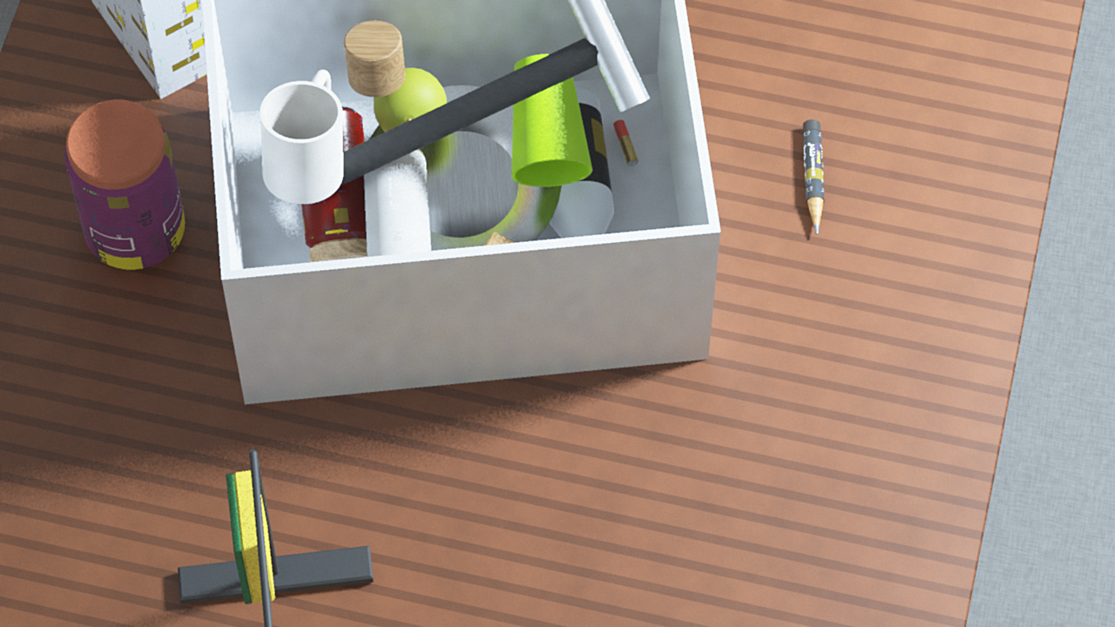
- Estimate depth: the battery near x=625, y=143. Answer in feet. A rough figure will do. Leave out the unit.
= 9
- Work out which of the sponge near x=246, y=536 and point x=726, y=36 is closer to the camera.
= sponge near x=246, y=536
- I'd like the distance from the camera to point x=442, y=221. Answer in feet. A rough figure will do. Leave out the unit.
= 9
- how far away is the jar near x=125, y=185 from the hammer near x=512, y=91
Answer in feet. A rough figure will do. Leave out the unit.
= 1
